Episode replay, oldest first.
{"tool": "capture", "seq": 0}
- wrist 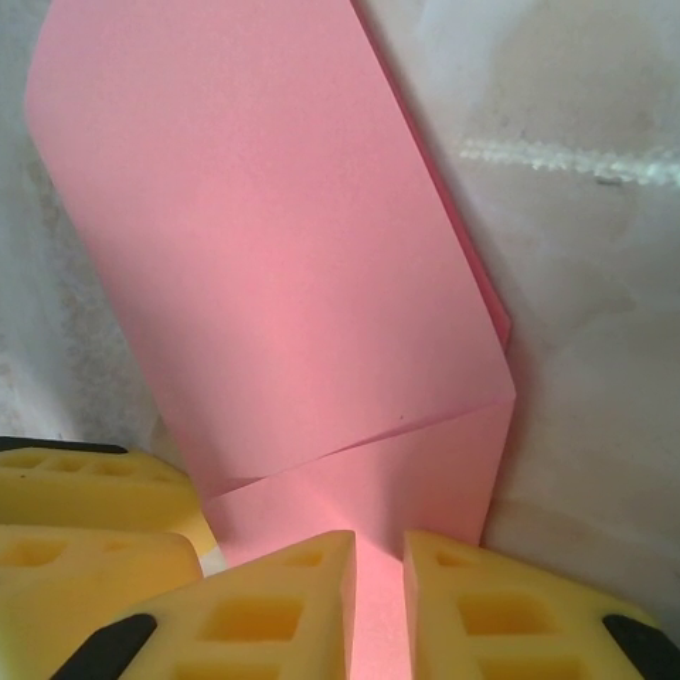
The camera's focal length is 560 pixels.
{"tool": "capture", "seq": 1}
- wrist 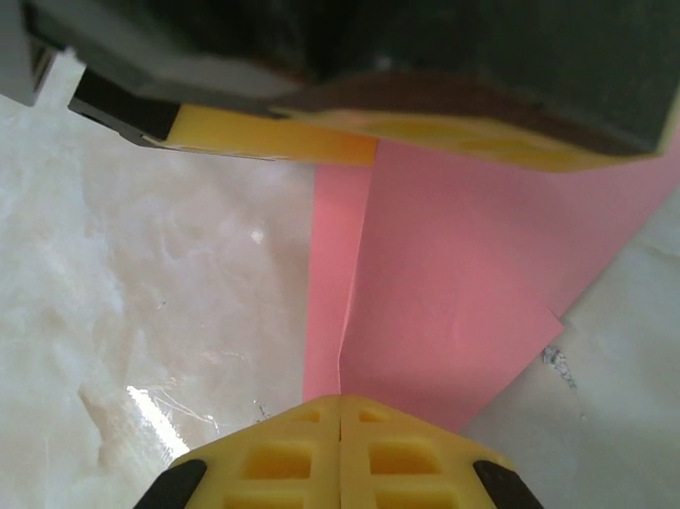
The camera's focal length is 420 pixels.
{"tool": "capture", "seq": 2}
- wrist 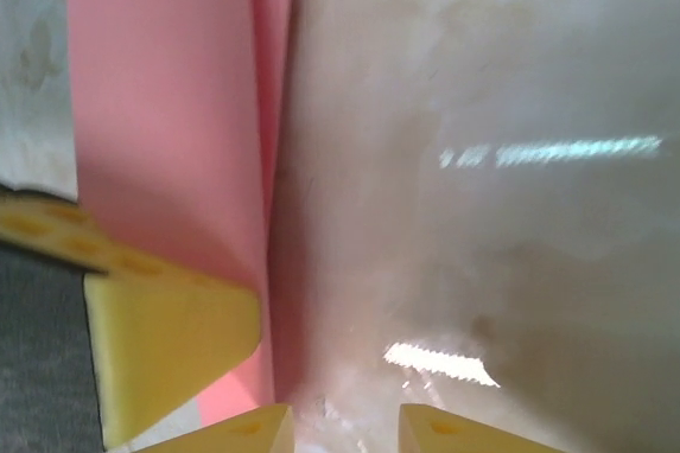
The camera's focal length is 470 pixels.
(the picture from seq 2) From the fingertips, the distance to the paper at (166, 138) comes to three inches.
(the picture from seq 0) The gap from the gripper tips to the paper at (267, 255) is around two inches.
